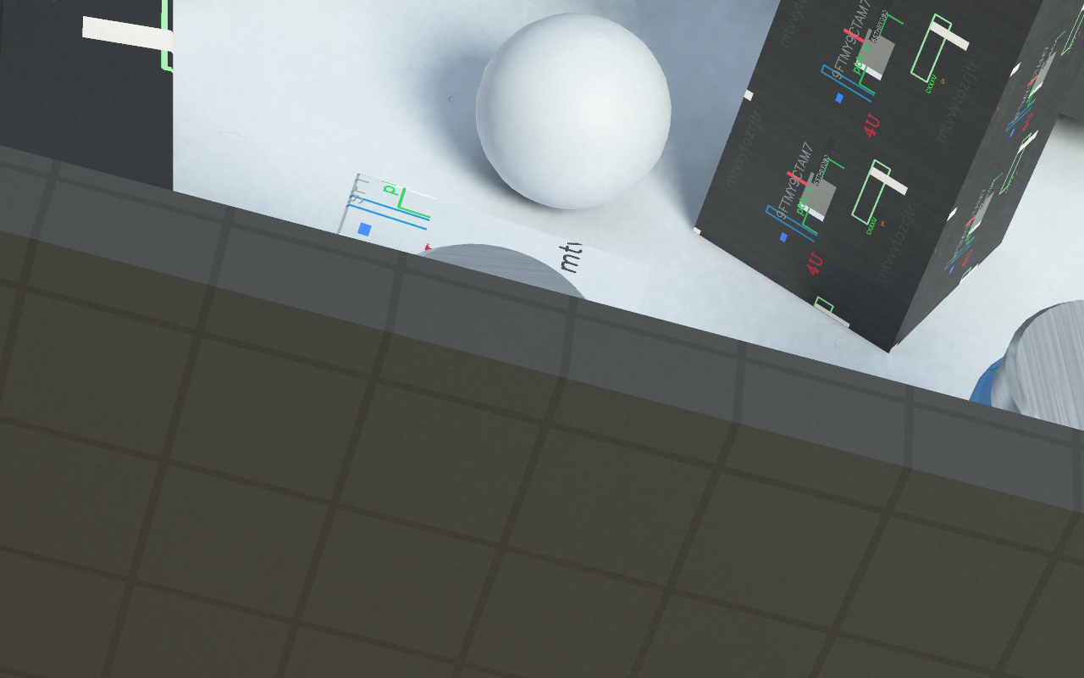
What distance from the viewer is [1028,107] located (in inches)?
42.24

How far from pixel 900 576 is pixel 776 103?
0.478m

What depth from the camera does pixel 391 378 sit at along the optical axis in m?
0.593

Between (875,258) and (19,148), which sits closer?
(19,148)

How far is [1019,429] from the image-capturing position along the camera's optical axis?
609 mm

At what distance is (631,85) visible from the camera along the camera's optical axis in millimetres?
1073

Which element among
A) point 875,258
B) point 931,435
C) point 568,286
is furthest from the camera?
point 875,258

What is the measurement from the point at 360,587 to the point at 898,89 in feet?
1.512

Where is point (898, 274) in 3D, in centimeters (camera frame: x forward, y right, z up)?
(108.1, 10.2, 1.9)

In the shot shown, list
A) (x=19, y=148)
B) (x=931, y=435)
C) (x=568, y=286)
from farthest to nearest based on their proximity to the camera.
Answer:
(x=19, y=148) → (x=568, y=286) → (x=931, y=435)

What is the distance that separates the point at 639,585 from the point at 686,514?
0.018 m

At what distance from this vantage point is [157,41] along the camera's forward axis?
3.459 feet

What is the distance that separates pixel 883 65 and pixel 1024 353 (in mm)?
149

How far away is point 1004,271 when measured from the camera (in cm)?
114.1

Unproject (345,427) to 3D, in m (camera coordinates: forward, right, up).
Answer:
(0.600, -0.031, -0.014)

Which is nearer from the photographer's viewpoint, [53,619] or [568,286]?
[53,619]

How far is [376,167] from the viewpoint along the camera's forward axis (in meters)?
1.099

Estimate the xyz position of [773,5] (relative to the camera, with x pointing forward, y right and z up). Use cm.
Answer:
(121.3, 7.4, 10.7)

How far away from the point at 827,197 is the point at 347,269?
50.0 centimetres

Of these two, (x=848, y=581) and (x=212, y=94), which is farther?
(x=212, y=94)

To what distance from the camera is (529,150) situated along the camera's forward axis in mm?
1073

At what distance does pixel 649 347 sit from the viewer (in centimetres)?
60.0

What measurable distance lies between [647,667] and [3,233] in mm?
132
